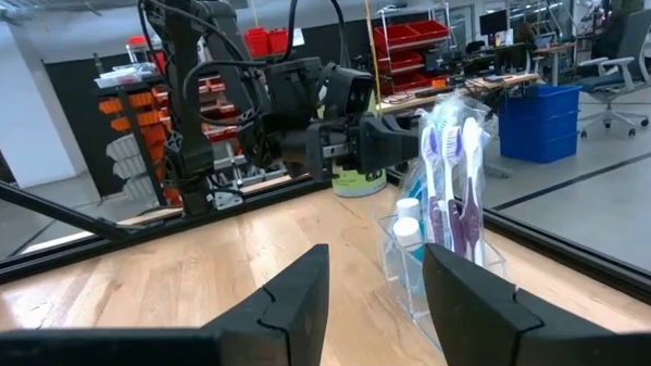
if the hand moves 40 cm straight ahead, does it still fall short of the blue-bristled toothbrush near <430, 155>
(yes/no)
No
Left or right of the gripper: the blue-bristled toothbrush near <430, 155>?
right
